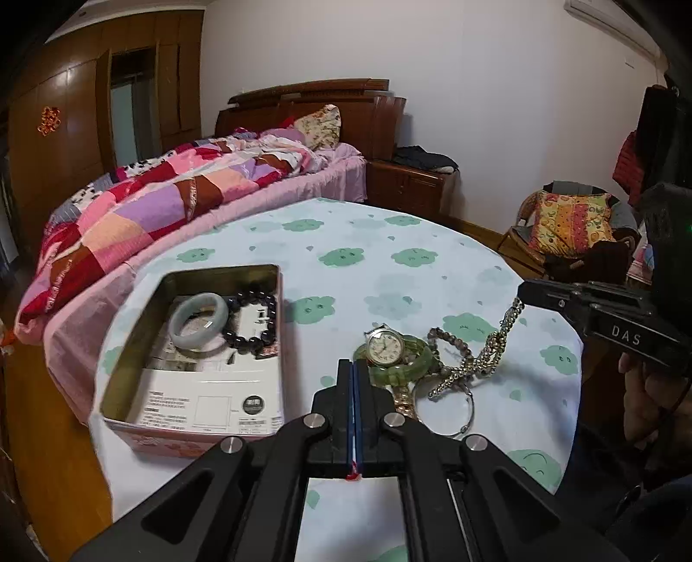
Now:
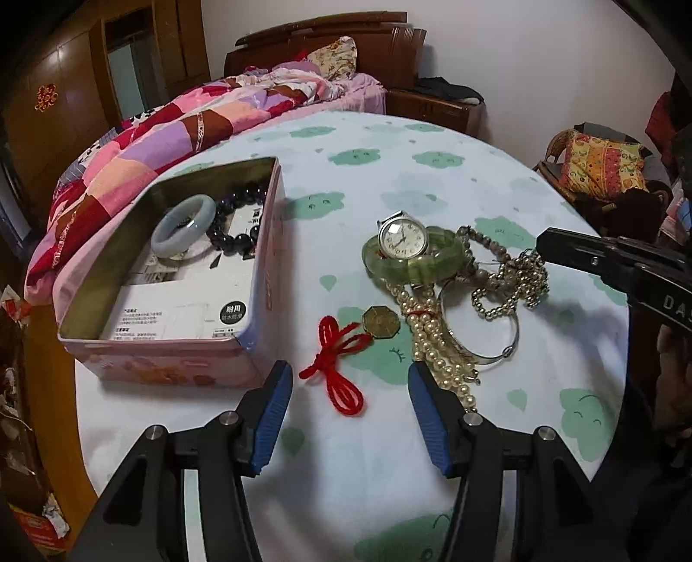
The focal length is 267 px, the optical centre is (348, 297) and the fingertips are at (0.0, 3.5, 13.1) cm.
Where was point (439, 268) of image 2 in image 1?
[411, 373]
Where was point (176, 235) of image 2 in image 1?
[196, 333]
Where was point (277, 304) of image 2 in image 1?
[287, 400]
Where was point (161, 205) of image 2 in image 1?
[172, 294]
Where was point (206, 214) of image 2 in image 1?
[221, 316]
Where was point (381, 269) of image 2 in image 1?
[367, 373]
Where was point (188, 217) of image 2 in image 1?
[199, 310]
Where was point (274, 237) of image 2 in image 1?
[284, 346]
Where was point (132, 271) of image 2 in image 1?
[152, 355]
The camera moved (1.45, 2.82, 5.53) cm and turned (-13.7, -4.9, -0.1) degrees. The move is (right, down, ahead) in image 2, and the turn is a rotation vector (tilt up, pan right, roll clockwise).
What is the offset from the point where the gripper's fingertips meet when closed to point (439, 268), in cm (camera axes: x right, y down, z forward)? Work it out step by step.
In image 1: (411, 373)
Lens distortion: too large to triangulate
Depth by eye ≈ 14.8 cm
Right of the camera ≈ 5.3 cm
Down from the camera ≈ -1.7 cm
Offset = (right, down, depth) − fingertips = (5.3, -1.7, 14.8) − (0.0, 3.5, 13.1) = (5.3, -5.2, 1.7) cm
Would the fingertips close on that exact spot? no
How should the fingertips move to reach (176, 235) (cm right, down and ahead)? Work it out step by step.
In image 1: (196, 333)
Lens distortion: too large to triangulate
Depth by eye ≈ 17.7 cm
Right of the camera ≈ -13.8 cm
Down from the camera ≈ -5.0 cm
Offset = (right, down, depth) − fingertips = (-13.8, -5.0, 17.7) − (0.0, 3.5, 13.1) = (-13.8, -8.5, 4.6) cm
Would the fingertips close on that exact spot? no
